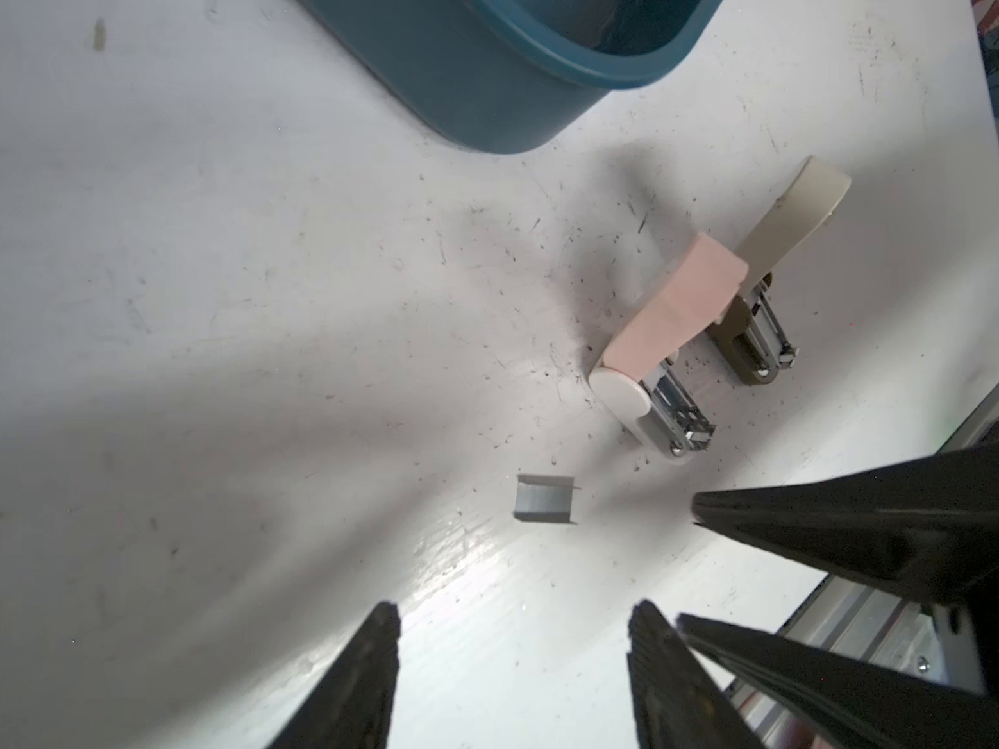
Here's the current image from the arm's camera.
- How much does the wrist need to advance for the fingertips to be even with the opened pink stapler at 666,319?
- 55 millimetres
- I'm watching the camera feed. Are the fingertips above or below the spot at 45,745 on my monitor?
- above
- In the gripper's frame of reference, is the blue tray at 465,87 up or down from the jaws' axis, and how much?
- up: 100 millimetres
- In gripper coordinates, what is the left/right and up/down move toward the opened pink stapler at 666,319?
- right: 45 millimetres and up: 46 millimetres
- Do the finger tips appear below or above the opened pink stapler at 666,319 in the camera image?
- below
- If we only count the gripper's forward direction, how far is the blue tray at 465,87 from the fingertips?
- 79 millimetres
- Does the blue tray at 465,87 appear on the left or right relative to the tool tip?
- left
